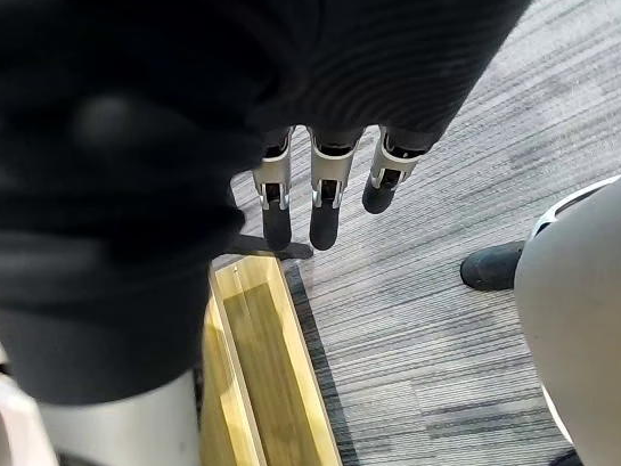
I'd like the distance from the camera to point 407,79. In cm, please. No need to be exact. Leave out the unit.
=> 7
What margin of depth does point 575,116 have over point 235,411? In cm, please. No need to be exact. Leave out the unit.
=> 7
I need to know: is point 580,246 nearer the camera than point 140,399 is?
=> no
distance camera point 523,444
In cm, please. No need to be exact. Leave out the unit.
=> 47
